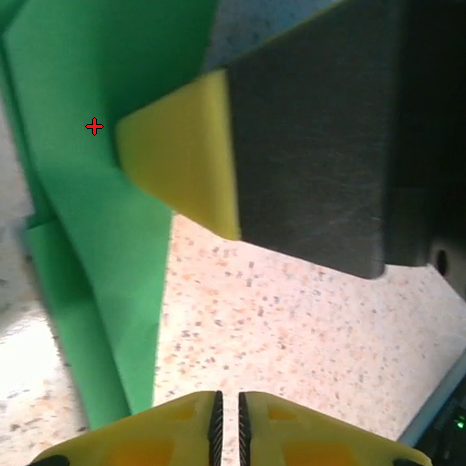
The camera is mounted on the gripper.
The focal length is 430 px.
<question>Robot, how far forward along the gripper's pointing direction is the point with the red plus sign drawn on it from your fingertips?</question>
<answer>40 mm.</answer>
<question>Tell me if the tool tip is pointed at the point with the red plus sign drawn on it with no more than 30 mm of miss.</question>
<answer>No.</answer>
